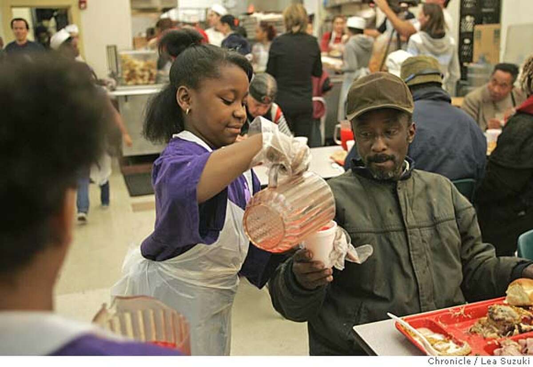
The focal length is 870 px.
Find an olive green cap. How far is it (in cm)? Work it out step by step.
Location: (378, 95)
Endpoints: (347, 98), (410, 92)
Span in pixels = sqrt((410 - 347)**2 + (98 - 92)**2) = 63 px
Real span ~ 21.1 cm
Distance from the camera = focal length * real span / span in pixels = 870 * 21.1 / 63 = 291.4 cm
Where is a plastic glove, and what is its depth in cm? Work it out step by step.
Location: (279, 149)
Endpoints: (250, 124), (306, 170)
Span in pixels = sqrt((306 - 250)**2 + (170 - 124)**2) = 72 px
Real span ~ 16.7 cm
Distance from the camera = focal length * real span / span in pixels = 870 * 16.7 / 72 = 201.8 cm
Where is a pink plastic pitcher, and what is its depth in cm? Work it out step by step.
Location: (288, 211)
Endpoints: (247, 236), (328, 188)
Span in pixels = sqrt((328 - 247)**2 + (236 - 188)**2) = 94 px
Real span ~ 23.1 cm
Distance from the camera = focal length * real span / span in pixels = 870 * 23.1 / 94 = 213.8 cm
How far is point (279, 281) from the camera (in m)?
2.722
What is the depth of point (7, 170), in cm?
137.1
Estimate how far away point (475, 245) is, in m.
2.947
